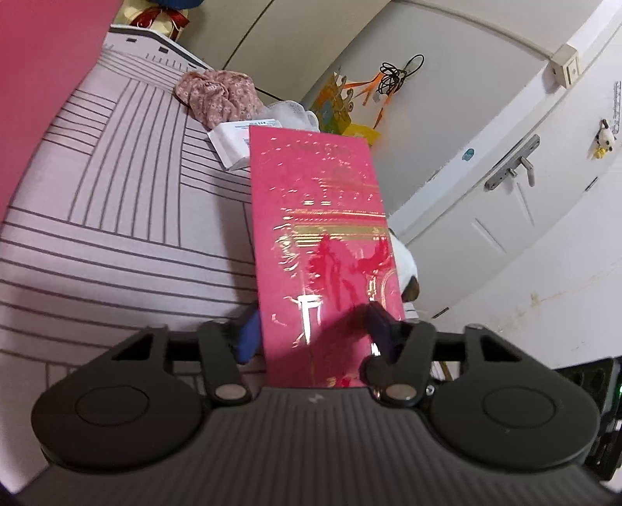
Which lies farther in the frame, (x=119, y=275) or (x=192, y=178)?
(x=192, y=178)

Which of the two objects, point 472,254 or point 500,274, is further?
point 500,274

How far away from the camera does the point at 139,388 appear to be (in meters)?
0.055

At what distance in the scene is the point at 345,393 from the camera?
2.45 inches

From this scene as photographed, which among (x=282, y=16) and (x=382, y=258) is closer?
(x=382, y=258)

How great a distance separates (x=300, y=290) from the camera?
148mm

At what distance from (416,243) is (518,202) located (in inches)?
16.70

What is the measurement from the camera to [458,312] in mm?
1410

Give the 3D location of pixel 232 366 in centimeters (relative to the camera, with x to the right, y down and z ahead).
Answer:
(-2.2, 3.5, 7.2)

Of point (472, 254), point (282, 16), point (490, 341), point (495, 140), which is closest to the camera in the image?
point (490, 341)

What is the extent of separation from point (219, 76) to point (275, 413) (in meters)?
0.310

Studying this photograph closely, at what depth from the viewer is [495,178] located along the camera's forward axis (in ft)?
2.176

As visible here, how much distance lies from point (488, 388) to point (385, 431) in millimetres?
30

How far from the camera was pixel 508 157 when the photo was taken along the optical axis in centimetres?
62.1

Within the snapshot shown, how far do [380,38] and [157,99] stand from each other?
93.7 cm

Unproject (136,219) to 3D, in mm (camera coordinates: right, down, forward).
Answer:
(-104, -12, 148)

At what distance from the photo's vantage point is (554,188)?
82.2 centimetres

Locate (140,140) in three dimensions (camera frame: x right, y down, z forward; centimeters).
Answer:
(-13.5, -7.8, 18.7)

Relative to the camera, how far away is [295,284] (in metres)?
0.149

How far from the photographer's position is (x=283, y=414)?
0.055 metres

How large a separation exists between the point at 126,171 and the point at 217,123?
11.0cm

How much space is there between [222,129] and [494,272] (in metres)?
1.434

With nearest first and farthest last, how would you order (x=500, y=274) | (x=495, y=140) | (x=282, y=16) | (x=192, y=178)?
1. (x=192, y=178)
2. (x=495, y=140)
3. (x=282, y=16)
4. (x=500, y=274)
